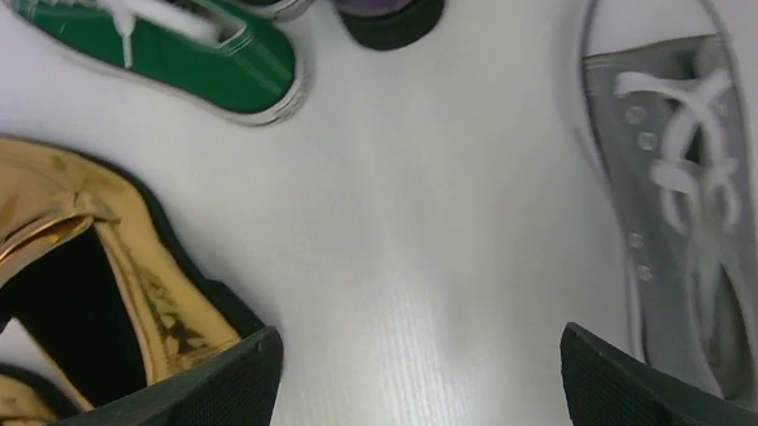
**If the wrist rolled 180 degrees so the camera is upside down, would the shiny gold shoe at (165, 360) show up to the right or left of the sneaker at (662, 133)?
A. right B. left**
A

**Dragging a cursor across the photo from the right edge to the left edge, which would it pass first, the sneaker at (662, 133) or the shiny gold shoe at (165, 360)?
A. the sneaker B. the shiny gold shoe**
A

